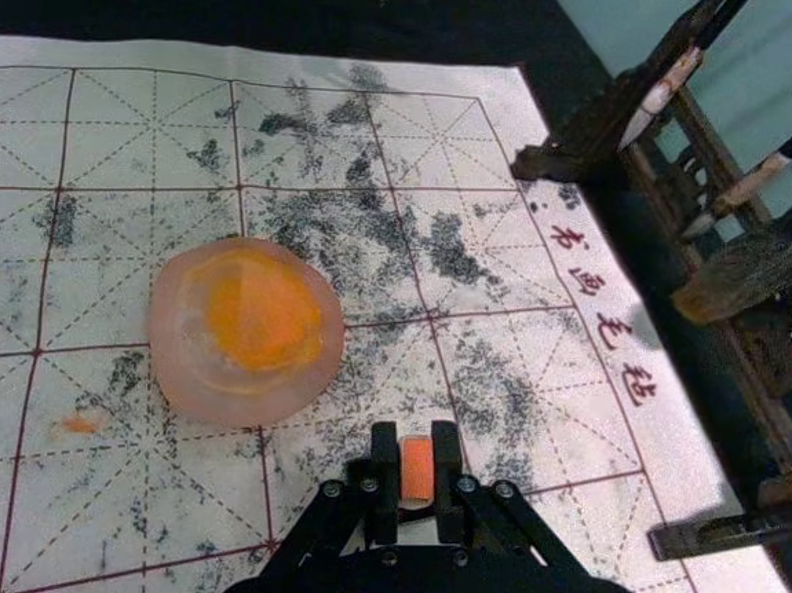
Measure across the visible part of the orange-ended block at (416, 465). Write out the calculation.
True span ≈ 1.8 cm
Opposite edges: (416, 436), (417, 503)
Span in pixels = √((417 - 416)² + (503 - 436)²) = 67 px
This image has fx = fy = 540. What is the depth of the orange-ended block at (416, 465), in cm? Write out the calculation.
Depth = focal length · true span / span in pixels = 540 · 1.8 / 67 = 14.5 cm
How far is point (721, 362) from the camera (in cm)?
34.1
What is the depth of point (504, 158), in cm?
41.0
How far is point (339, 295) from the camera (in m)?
0.309
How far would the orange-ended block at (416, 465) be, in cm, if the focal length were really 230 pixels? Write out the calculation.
Depth = focal length · true span / span in pixels = 230 · 1.8 / 67 = 6.2 cm
